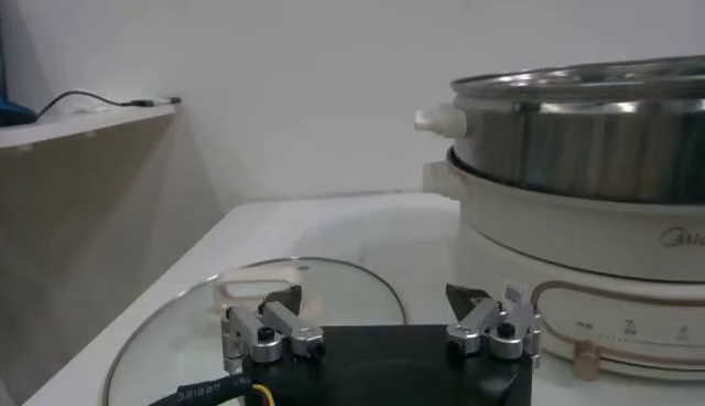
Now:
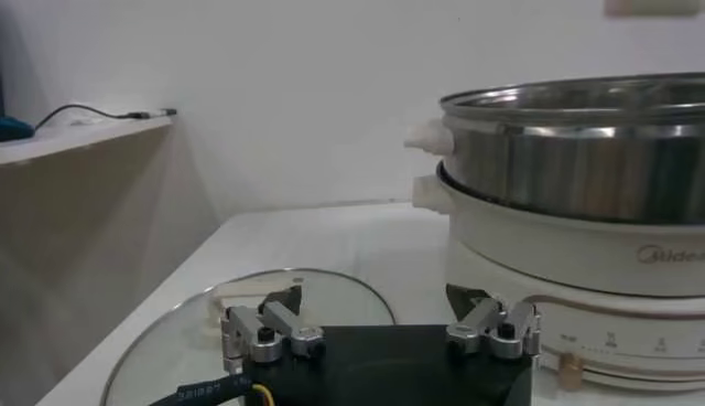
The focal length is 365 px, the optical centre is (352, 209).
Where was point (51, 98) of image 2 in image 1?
[54, 87]
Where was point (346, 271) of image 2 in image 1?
[353, 260]
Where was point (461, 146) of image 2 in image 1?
[474, 127]
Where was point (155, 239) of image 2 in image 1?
[160, 230]
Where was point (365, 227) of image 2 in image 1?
[371, 217]
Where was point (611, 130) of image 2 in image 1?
[634, 105]
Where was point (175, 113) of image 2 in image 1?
[180, 101]
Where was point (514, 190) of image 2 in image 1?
[529, 171]
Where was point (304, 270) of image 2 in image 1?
[311, 259]
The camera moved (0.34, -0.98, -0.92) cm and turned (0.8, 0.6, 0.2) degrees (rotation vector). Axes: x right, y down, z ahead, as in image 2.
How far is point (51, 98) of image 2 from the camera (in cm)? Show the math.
Match in image 1: (54, 87)
Lens distortion: small
Corrected for the turn = (54, 87) rotated by (-0.8, -0.6, -0.2) degrees = (49, 93)
Parallax in y = 93 - 98 = -5 px, too small to triangulate
Depth ≈ 75.0 cm
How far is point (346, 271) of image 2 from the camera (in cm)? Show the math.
Match in image 1: (353, 260)
Lens distortion: small
Corrected for the turn = (353, 260) rotated by (-0.8, -0.6, -0.2) degrees = (349, 265)
Parallax in y = 265 - 271 = -6 px, too small to triangulate
Depth ≈ 50.9 cm
